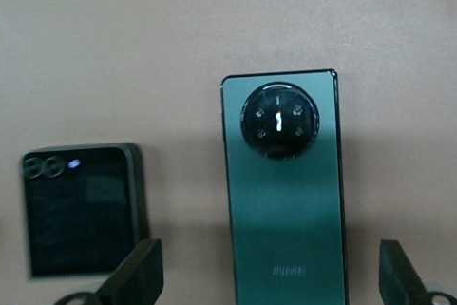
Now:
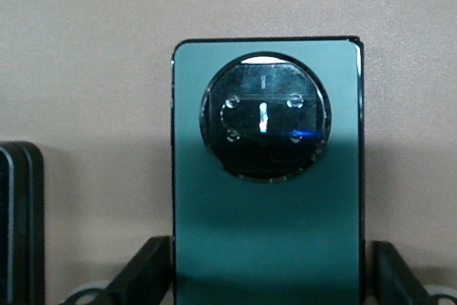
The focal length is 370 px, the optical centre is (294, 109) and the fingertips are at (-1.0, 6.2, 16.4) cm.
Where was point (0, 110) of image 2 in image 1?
[113, 123]
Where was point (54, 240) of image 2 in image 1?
[153, 202]
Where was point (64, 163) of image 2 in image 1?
[155, 155]
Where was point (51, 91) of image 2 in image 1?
[144, 110]
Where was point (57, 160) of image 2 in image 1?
[151, 153]
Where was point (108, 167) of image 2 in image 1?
[183, 156]
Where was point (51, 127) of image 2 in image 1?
[146, 132]
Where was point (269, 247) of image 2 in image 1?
[286, 199]
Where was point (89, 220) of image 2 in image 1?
[173, 190]
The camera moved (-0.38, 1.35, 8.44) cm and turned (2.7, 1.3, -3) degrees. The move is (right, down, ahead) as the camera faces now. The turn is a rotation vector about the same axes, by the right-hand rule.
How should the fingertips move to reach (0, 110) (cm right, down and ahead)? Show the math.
Same point in image 1: (113, 123)
Lens distortion: small
Corrected for the turn = (113, 123) rotated by (-2.7, -1.3, 3) degrees = (101, 131)
Disparity in x = 101 - 0 = 101 px
Pixels from centre = 101 - 294 = -193 px
Depth = (focal length × move right - pixels from centre × move ahead) / disparity = (370 × (-0.38) - (-193) × 8.44) / 101 = (-140.6 - (-1628.92)) / 101 = 1488.32 / 101 = 14.7 cm
Right of the camera = (x - centre x) × depth / focal length = (0 - 294) × 14.7 / 370 = -11.7 cm
Down from the camera = (y - centre y) × depth / focal length = (110 - 109) × 14.7 / 370 = 0.0 cm
Offset = (right, down, depth) - fingertips = (-11.7, 0.0, 14.7) - (-1.0, 6.2, 16.4) = (-10.7, -6.2, -1.7) cm
Between the fingers? no
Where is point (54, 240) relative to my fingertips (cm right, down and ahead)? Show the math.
Same point in image 1: (153, 202)
Lens distortion: small
Corrected for the turn = (153, 202) rotated by (-2.7, -1.3, 3) degrees = (136, 214)
Disparity in x = 136 - 54 = 82 px
Pixels from centre = 136 - 294 = -158 px
Depth = (focal length × move right - pixels from centre × move ahead) / disparity = (370 × (-0.38) - (-158) × 8.44) / 82 = (-140.6 - (-1333.52)) / 82 = 1192.92 / 82 = 14.5 cm
Right of the camera = (x - centre x) × depth / focal length = (54 - 294) × 14.5 / 370 = -9.4 cm
Down from the camera = (y - centre y) × depth / focal length = (240 - 109) × 14.5 / 370 = 5.1 cm
Offset = (right, down, depth) - fingertips = (-9.4, 5.1, 14.5) - (-1.0, 6.2, 16.4) = (-8.4, -1.1, -1.9) cm
Between the fingers? no
